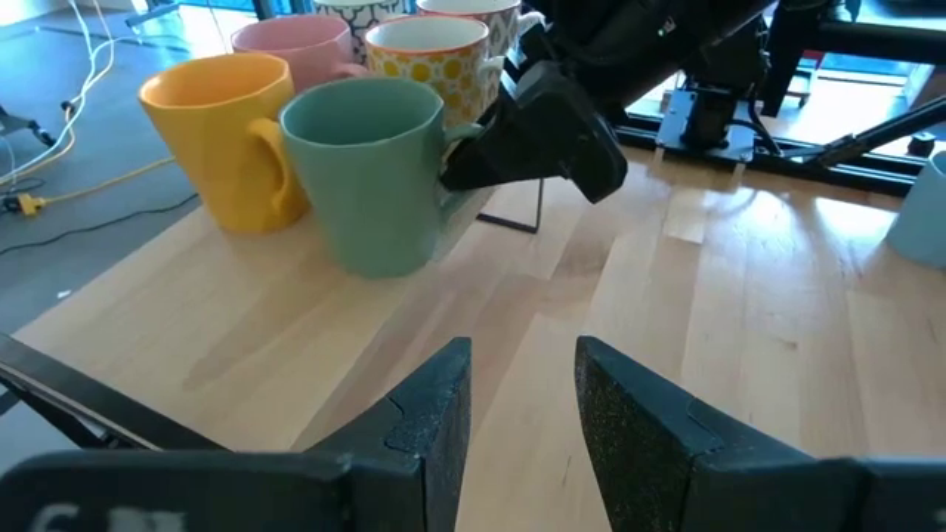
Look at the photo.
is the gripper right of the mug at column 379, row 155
Yep

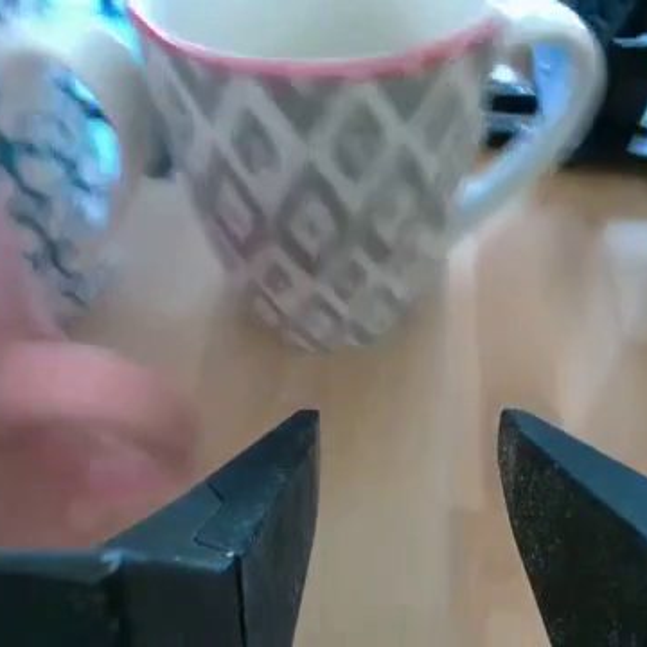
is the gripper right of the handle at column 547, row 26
Nope

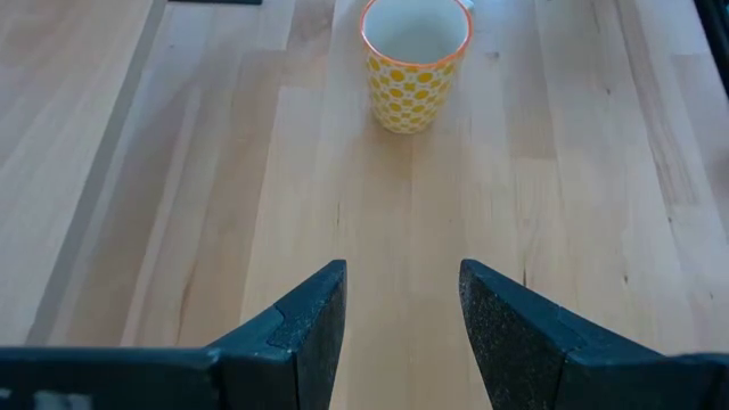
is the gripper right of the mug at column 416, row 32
Nope

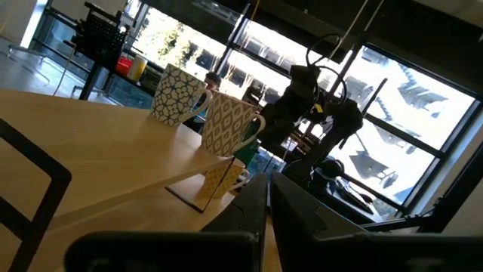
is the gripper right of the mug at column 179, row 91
Yep

